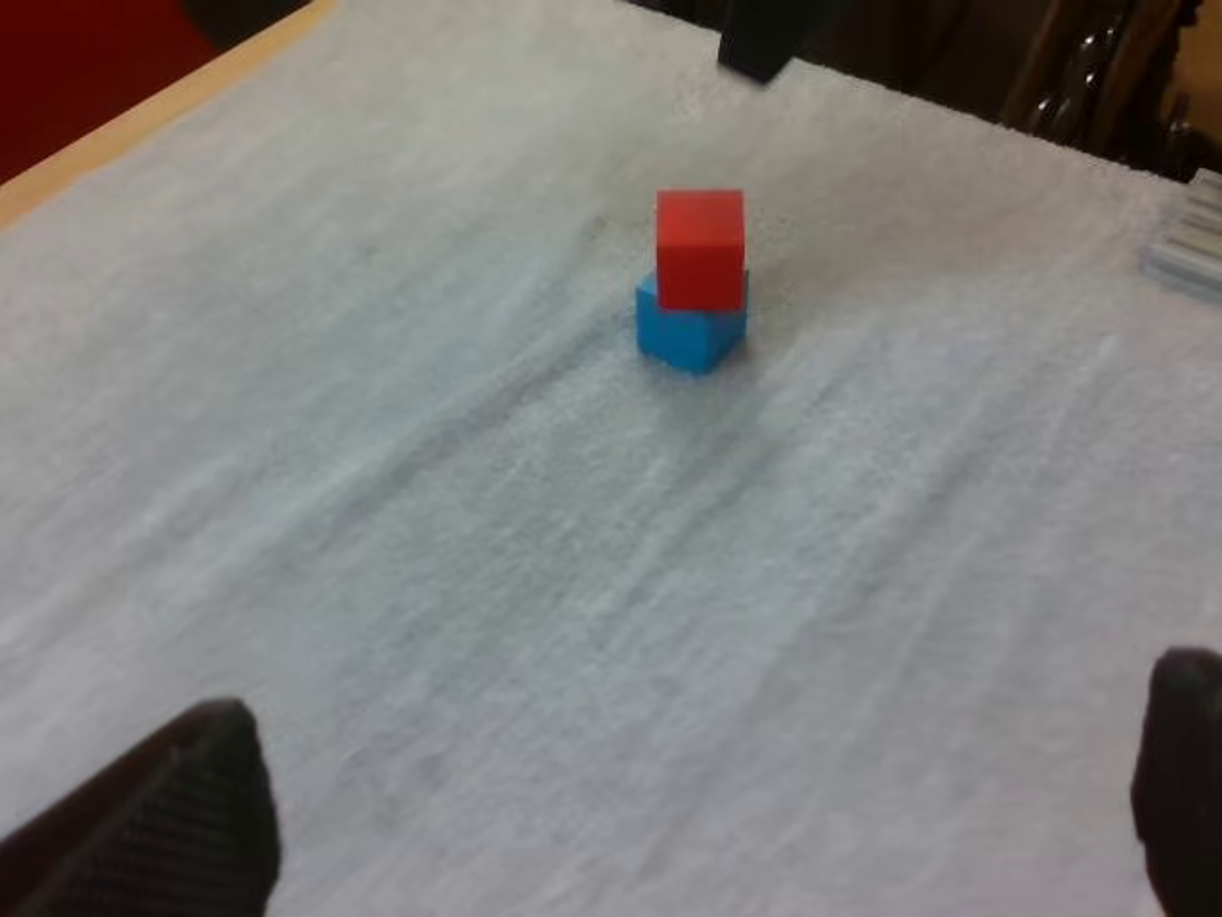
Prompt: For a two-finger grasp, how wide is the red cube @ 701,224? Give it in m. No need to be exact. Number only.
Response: 0.04

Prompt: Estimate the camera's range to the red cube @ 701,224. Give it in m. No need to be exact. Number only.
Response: 0.51

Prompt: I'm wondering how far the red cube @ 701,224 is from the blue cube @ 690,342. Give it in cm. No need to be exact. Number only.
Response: 6

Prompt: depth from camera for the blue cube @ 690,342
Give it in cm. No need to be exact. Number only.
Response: 54

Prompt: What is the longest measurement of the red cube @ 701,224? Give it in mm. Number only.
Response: 53

